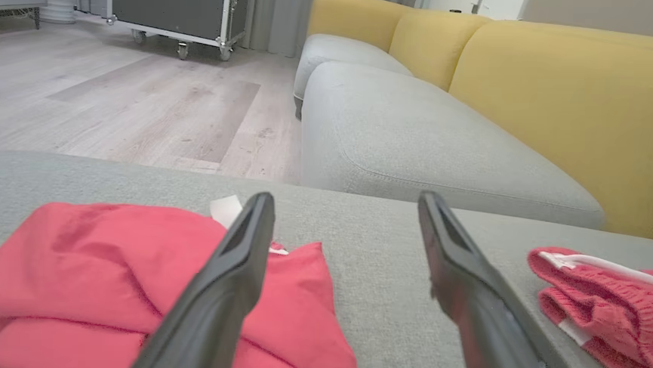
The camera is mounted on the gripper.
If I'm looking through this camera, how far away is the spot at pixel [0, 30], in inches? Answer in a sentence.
The z-distance from the camera to the spot at pixel [0, 30] is 82.2in.
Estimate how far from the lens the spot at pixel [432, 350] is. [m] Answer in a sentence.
Looking through the camera, the spot at pixel [432, 350] is about 0.236m away.
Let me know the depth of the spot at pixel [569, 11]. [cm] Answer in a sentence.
The spot at pixel [569, 11] appears at a camera distance of 138.3cm.
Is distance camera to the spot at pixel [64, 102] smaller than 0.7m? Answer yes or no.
no
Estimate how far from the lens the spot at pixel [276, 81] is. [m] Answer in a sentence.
From where the picture was taken, the spot at pixel [276, 81] is about 2.419m away.
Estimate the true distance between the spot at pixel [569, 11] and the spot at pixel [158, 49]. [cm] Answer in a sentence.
Measured in 3D, the distance from the spot at pixel [569, 11] to the spot at pixel [158, 49] is 238.9cm.
